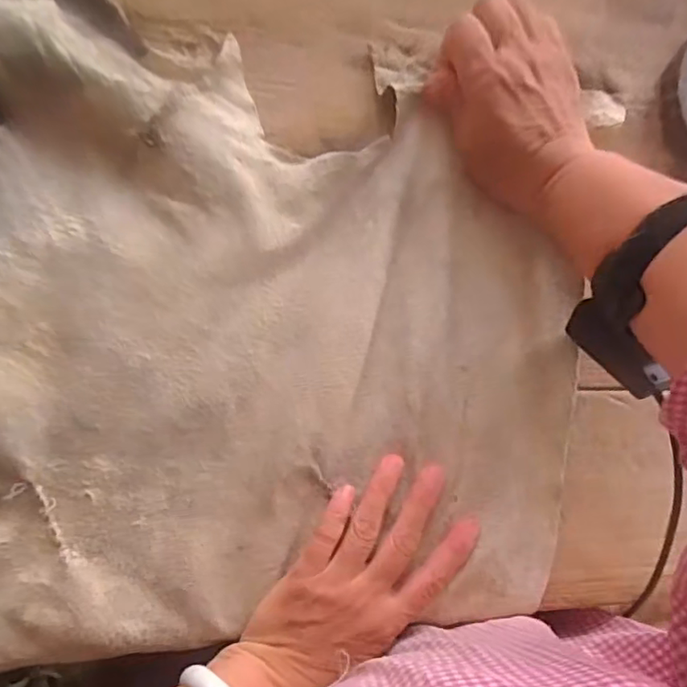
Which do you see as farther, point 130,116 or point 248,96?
point 248,96

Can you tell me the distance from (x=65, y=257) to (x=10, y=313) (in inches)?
1.78

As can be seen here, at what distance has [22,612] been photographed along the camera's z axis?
319mm

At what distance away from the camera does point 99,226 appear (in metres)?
0.367

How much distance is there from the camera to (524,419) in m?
0.393

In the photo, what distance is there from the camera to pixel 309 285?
38.1 cm

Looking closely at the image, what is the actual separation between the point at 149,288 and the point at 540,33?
285mm

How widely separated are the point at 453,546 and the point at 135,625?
0.203 m

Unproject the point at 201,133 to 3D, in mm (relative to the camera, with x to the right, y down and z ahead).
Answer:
(-86, -120, 381)

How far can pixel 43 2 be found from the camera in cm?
38.0

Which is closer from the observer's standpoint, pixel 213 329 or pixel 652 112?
pixel 213 329

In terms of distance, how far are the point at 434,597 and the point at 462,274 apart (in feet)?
0.687

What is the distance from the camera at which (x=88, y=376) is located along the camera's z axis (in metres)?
0.346

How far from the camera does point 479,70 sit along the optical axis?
1.280 feet

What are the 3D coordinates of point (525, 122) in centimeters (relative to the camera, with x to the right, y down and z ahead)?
(10.5, -12.3, 38.4)

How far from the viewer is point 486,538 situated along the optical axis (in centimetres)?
37.6

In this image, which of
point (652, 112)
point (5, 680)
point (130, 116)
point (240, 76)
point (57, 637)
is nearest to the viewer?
point (57, 637)

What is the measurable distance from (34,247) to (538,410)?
0.327 metres

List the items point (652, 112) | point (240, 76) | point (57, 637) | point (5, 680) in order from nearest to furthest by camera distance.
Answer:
point (57, 637) → point (240, 76) → point (652, 112) → point (5, 680)

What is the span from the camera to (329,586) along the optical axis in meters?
0.335

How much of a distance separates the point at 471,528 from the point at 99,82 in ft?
1.125

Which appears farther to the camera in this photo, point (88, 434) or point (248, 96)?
point (248, 96)

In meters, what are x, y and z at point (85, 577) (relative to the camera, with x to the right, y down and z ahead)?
(-0.152, 0.139, 0.326)
